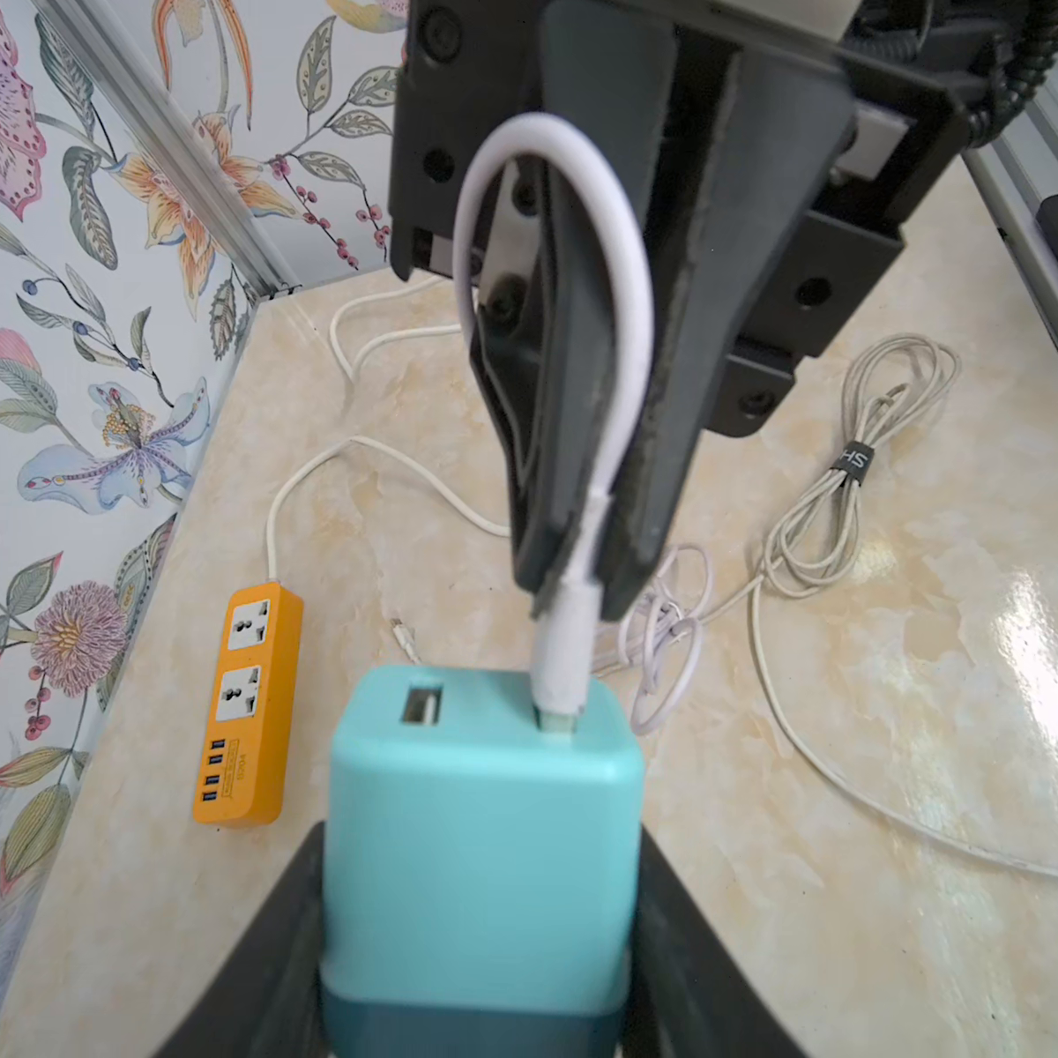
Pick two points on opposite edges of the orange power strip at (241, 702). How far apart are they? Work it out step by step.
Physical span ~ 5.8 cm
Edges: (213, 698), (292, 711)
Apparent span = sqrt((292 - 213)**2 + (711 - 698)**2) = 80 px
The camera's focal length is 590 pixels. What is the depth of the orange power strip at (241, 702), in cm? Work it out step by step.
Depth = focal length * physical span / apparent span = 590 * 5.8 / 80 = 42.8 cm
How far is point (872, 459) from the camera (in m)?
0.365
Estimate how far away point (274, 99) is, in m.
0.620
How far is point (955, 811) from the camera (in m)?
0.285
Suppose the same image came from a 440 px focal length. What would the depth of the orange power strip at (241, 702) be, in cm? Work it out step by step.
Depth = focal length * physical span / apparent span = 440 * 5.8 / 80 = 31.9 cm
